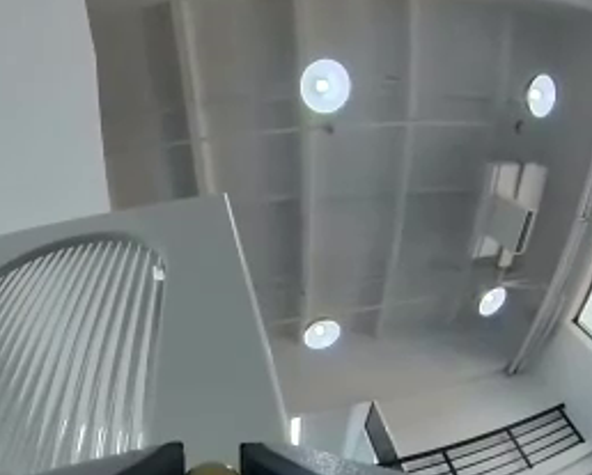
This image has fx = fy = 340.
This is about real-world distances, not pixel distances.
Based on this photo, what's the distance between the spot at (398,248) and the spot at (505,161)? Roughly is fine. Approximately 2.1m.
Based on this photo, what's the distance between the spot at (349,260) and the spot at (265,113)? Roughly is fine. Approximately 2.5m.
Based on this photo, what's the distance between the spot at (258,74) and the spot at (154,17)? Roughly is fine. Approximately 1.4m.
